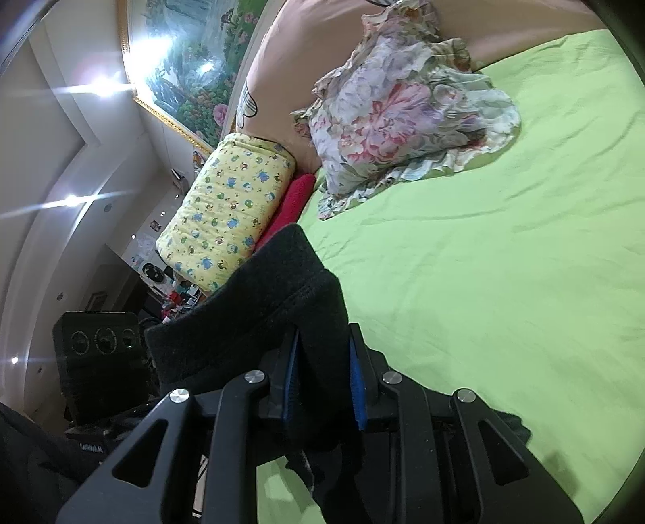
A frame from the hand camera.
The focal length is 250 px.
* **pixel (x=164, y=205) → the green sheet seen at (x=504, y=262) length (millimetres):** 3540
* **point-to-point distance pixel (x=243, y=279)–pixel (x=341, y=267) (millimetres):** 273
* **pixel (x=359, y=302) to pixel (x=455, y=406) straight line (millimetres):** 230
